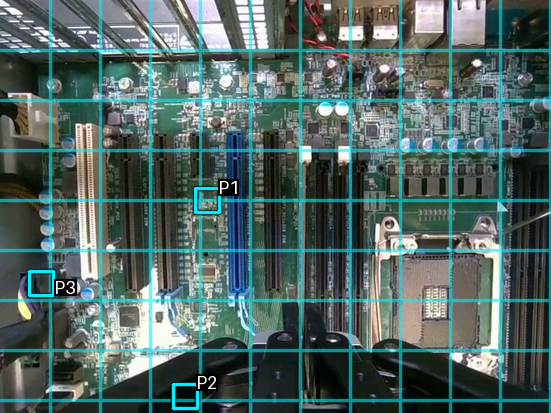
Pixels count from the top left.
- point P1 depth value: 19.8 cm
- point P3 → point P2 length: 14.1 cm
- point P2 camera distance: 8.6 cm
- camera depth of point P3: 18.1 cm
